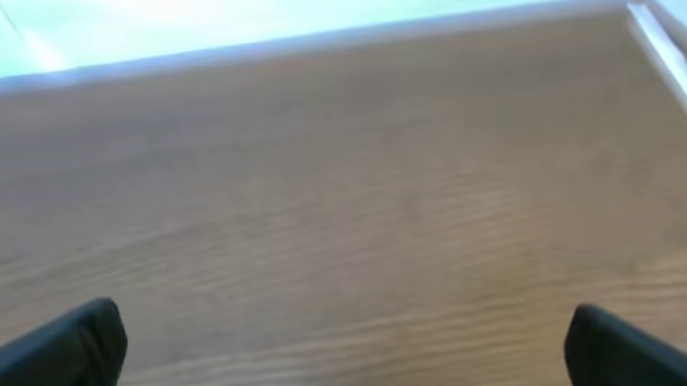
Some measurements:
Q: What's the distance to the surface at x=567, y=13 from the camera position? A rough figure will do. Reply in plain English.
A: From where the picture was taken, the surface at x=567, y=13 is about 60 cm away.
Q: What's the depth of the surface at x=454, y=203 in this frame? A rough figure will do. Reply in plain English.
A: Seen from the camera, the surface at x=454, y=203 lies at a depth of 42 cm.
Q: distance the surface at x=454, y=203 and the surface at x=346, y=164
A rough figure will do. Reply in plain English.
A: The segment joining the surface at x=454, y=203 and the surface at x=346, y=164 has a length of 11 cm.
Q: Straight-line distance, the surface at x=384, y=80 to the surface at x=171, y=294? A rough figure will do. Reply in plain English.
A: The Euclidean distance from the surface at x=384, y=80 to the surface at x=171, y=294 measures 32 cm.
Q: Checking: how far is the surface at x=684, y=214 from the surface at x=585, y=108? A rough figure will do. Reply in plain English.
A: The distance of the surface at x=684, y=214 from the surface at x=585, y=108 is about 15 cm.
